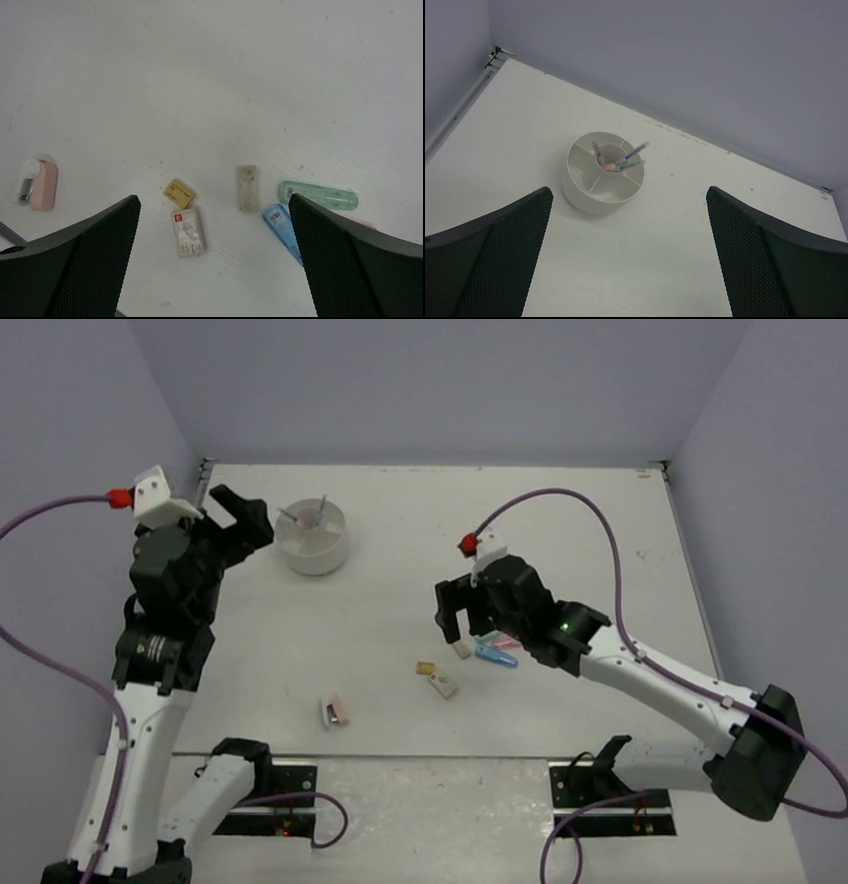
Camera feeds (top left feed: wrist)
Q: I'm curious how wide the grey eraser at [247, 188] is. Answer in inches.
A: About 1.0in.
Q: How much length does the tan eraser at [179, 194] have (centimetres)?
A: About 3.6cm.
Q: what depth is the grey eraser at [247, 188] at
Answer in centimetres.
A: About 30.0cm.
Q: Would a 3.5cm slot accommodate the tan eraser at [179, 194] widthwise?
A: Yes.
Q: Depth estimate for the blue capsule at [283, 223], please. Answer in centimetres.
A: About 28.9cm.
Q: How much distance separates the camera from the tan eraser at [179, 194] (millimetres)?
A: About 310mm.
